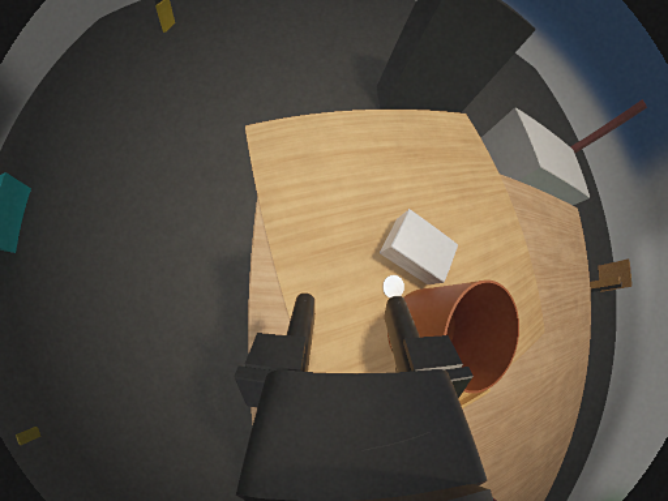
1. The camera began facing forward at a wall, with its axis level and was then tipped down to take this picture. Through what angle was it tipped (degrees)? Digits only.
74
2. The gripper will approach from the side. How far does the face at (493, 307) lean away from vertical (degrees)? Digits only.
0
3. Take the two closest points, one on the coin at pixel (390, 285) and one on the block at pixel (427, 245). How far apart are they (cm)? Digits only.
1.1
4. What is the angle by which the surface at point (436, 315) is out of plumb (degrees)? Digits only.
0
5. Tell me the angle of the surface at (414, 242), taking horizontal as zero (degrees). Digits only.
0
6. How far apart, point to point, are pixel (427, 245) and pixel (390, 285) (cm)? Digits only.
5.8
